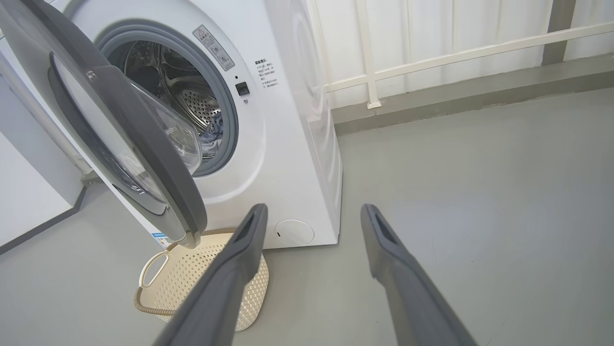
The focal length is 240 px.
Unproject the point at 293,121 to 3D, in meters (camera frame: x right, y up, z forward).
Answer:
(-0.023, 0.092, 0.442)

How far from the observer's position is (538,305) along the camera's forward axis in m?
0.388

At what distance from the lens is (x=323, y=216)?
0.562m

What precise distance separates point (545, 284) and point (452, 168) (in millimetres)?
420

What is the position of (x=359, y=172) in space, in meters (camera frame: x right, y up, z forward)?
(0.206, -0.005, 0.906)

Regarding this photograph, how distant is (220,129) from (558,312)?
30.42 inches

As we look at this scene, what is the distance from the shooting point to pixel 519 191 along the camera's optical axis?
60.4 cm

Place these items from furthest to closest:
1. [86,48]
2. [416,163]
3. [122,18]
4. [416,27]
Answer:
1. [416,27]
2. [416,163]
3. [122,18]
4. [86,48]

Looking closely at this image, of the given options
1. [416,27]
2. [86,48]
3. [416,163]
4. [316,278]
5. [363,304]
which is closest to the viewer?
[86,48]

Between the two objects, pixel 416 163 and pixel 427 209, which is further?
pixel 416 163

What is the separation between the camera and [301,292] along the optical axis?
0.548 m

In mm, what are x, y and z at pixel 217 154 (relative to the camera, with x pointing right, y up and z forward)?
(-198, 36, 528)

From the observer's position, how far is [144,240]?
919 mm

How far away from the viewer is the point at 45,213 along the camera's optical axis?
128.8 centimetres

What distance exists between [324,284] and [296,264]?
100mm

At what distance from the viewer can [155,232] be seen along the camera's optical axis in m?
0.707

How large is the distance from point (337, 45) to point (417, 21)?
1.166 ft

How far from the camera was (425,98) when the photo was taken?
1169 millimetres

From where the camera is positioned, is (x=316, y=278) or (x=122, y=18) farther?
(x=316, y=278)

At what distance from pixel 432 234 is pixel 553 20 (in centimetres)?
114.2

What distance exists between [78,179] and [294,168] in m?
1.700

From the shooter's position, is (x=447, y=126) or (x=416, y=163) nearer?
(x=416, y=163)

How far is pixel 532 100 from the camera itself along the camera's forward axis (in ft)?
3.289
